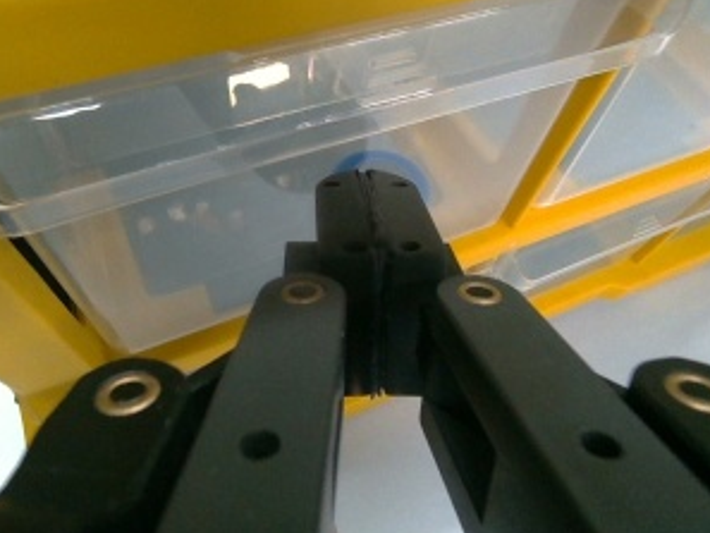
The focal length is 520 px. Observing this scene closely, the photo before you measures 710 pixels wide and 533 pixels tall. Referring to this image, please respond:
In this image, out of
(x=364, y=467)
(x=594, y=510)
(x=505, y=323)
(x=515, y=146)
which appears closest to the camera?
(x=594, y=510)

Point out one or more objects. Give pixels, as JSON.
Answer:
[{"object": "clear drawer", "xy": [302, 178]}]

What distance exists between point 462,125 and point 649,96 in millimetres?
55

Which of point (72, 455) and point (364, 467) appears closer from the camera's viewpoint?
point (72, 455)

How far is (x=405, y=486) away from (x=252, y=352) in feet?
0.610

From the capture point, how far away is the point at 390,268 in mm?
91

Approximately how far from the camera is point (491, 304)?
8.1 centimetres

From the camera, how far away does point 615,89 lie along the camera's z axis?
0.122 metres

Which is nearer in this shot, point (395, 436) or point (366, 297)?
point (366, 297)

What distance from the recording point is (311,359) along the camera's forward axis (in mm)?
69

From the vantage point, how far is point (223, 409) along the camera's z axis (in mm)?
60

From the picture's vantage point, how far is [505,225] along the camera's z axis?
159 millimetres

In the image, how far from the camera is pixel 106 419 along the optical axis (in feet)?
0.193

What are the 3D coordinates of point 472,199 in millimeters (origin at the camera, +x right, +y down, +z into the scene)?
(32, -18, 143)

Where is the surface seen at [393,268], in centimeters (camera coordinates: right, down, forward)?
(0.7, 0.0, 9.1)

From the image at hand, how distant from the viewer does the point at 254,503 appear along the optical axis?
0.049 metres

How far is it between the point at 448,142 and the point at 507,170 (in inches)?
1.33

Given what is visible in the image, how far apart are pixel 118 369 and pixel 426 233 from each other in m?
0.057
